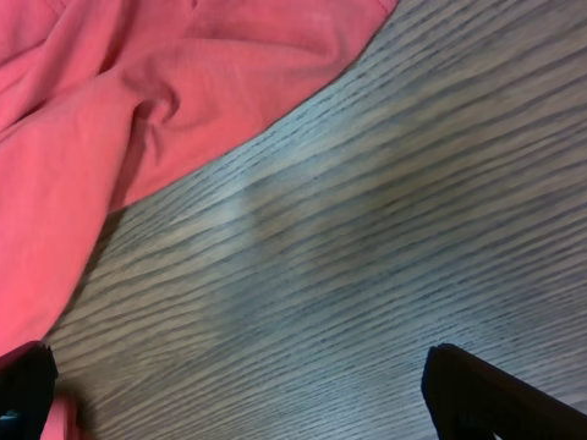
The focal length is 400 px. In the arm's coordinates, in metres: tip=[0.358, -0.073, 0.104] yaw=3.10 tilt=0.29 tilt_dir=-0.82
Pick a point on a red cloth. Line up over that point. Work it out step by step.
Red cloth: at (39, 105)
Going straight down, the gripper lands at: (286, 238)
Gap right in the picture ≈ -0.139 m
Gap up in the picture ≈ 0.066 m
Picture right, in the arm's axes = (cos(yaw), sin(yaw)) = (cos(3.10), sin(3.10)) = (-0.999, 0.042)
Picture up, in the arm's axes = (-sin(yaw), cos(yaw)) = (-0.042, -0.999)
Move = gap right * picture right + gap up * picture up = -0.139 * (-0.999, 0.042) + 0.066 * (-0.042, -0.999) = (0.136, -0.072) m
Goal = tip + move = (0.358, -0.073) + (0.136, -0.072) = (0.494, -0.145) m
Distance to move = sqrt(0.136^2 + (-0.072)^2) = 0.154 m
Lined up before moving (within 0.02 m)? 0.154 >= 0.02, so no
